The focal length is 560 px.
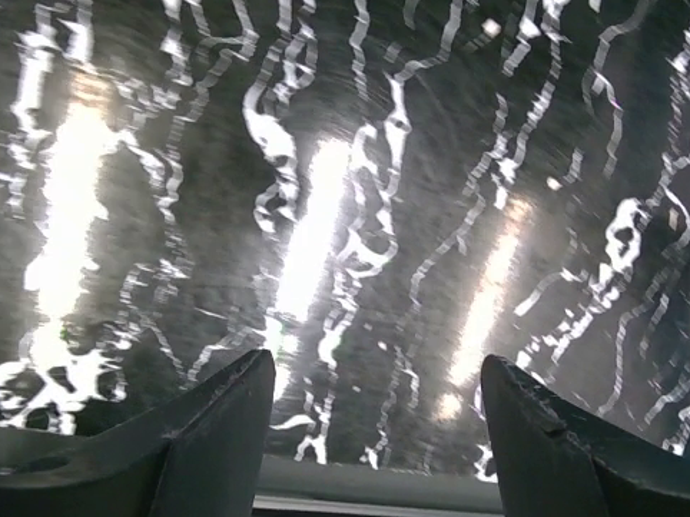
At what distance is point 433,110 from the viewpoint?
0.286 m

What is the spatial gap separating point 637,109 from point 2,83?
1.033ft

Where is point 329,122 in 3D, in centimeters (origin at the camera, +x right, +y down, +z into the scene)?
(-0.7, -6.6, 27.8)

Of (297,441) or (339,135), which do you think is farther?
(297,441)

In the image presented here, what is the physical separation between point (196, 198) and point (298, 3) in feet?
0.330

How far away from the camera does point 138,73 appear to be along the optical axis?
0.839 feet

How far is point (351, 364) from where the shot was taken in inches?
12.47

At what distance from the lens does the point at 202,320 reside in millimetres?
292

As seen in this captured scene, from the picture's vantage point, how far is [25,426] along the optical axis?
0.288 metres

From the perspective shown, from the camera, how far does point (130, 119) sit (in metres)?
0.260

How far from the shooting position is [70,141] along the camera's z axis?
25.8 centimetres

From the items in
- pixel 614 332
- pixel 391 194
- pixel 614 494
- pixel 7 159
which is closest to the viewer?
pixel 614 494

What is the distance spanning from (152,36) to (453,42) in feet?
0.457

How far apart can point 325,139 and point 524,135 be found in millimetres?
109

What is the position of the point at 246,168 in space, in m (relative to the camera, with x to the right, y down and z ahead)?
(-0.047, -0.043, 0.276)

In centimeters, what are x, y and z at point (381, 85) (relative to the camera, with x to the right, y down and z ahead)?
(1.8, -8.4, 27.8)

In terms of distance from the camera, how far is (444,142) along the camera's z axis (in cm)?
29.2

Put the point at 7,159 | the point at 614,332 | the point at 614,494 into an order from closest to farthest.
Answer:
1. the point at 614,494
2. the point at 7,159
3. the point at 614,332

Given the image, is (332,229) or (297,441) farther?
(297,441)

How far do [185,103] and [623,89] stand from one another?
231 mm

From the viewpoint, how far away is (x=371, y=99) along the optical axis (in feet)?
0.915

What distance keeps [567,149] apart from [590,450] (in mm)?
259

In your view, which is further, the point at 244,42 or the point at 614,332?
the point at 614,332
